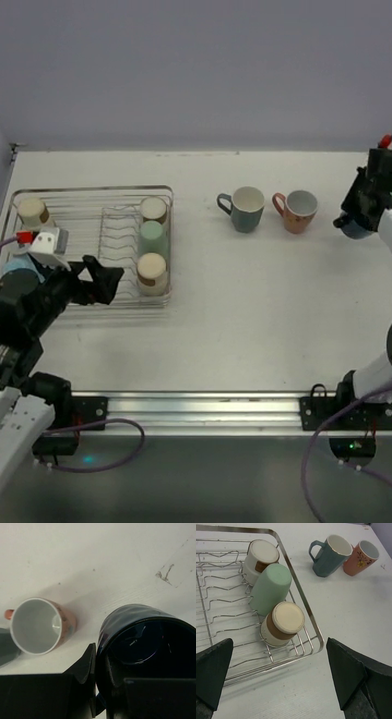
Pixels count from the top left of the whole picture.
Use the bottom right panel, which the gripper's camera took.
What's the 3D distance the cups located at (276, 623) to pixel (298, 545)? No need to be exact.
0.39 meters
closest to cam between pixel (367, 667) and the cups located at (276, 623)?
pixel (367, 667)
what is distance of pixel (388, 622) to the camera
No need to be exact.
0.56 meters
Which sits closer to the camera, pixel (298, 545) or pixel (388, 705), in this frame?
pixel (388, 705)
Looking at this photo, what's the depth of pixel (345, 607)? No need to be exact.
0.51 meters
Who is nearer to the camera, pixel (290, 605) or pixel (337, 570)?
pixel (290, 605)
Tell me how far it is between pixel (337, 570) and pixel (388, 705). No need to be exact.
0.57 meters
